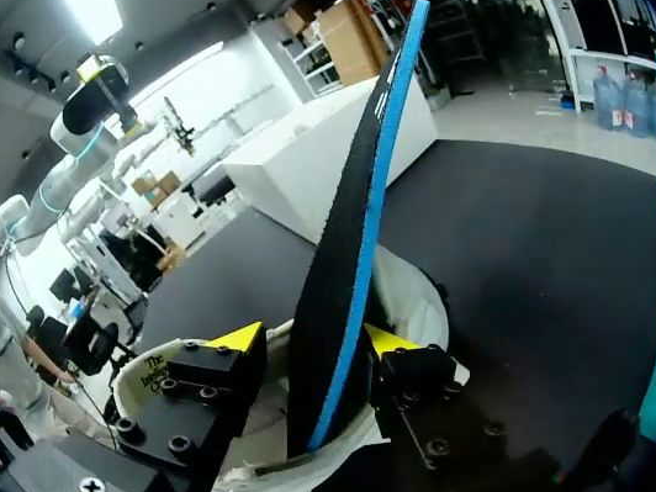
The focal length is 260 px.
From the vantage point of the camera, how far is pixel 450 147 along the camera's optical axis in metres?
0.383

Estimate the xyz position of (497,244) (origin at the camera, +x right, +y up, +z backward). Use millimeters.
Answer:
(165, -1, -215)

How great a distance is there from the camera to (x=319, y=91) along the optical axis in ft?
14.594

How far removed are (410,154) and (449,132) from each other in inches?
88.98

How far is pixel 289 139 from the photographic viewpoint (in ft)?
2.104

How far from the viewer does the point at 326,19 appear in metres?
2.478

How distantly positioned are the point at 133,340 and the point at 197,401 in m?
2.043

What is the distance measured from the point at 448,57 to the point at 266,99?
10.777 feet

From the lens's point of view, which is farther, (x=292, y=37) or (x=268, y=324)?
(x=292, y=37)

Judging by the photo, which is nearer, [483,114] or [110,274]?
[110,274]

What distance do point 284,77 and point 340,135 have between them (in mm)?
5018

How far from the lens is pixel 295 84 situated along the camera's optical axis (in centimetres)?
432.7

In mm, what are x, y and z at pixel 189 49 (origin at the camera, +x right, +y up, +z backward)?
(-2483, 3547, -3237)

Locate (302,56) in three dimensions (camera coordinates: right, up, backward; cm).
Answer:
(-42.0, 346.7, -385.0)

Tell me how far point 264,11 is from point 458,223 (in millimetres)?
5615

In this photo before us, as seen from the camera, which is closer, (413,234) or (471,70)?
(413,234)

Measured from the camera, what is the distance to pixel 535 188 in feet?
0.749

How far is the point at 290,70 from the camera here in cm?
418.9

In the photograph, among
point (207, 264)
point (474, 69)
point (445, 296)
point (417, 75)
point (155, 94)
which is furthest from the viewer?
point (155, 94)

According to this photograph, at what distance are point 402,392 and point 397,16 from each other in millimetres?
3571

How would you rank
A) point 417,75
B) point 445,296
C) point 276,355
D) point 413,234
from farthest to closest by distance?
point 417,75 > point 413,234 > point 445,296 > point 276,355

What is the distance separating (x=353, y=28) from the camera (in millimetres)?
2322

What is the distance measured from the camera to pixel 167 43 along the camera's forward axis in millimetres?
2958
